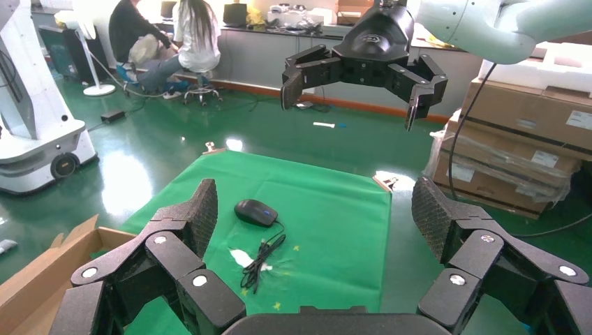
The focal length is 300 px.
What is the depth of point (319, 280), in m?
0.578
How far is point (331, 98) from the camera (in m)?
3.122
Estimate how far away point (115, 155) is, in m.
2.323
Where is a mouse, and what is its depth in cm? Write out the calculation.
Location: (256, 213)
Edge pixels: (235, 205), (276, 219)
Apparent size = sqrt((276 - 235)^2 + (219 - 205)^2) = 43 px
Physical size: about 9.9 cm
Depth = focal length * physical size / apparent size = 300 * 9.9 / 43 = 69.1 cm
